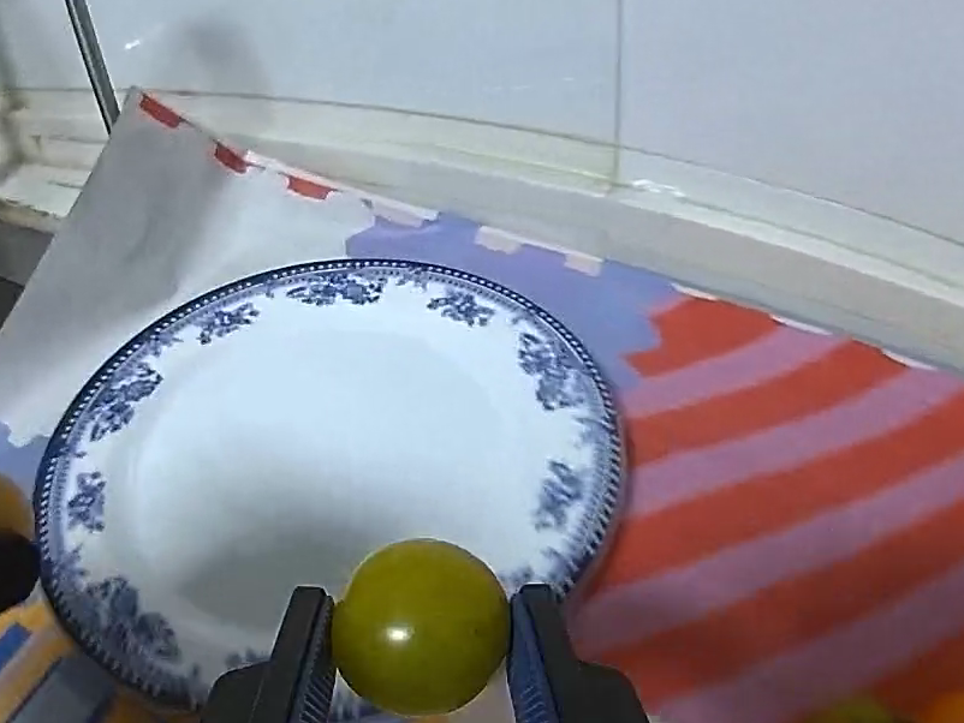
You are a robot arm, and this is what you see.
Turning the image 90 degrees clockwise, in which half would the blue-rimmed plate at (320,413) land, bottom or top? Answer: top
If the blue-rimmed plate at (320,413) is the target, which direction of camera turn would worsen the aim, right or left? Answer: right
